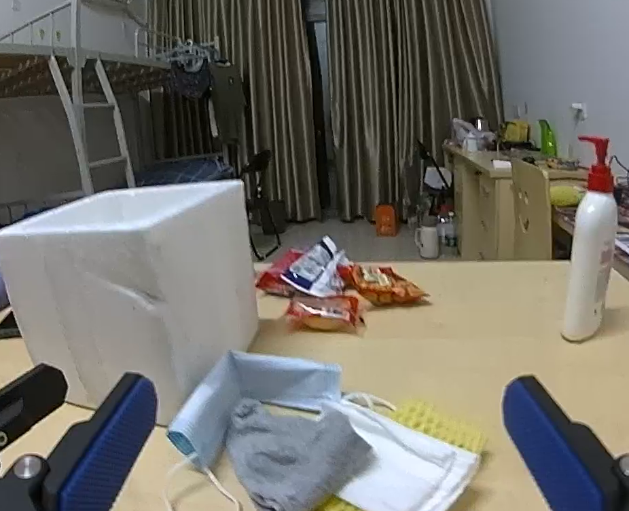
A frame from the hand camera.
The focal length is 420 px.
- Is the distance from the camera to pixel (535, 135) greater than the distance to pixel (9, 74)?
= yes
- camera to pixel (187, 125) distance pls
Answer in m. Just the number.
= 3.89
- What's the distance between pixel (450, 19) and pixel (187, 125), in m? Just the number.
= 2.70
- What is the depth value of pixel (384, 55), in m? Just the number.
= 3.34
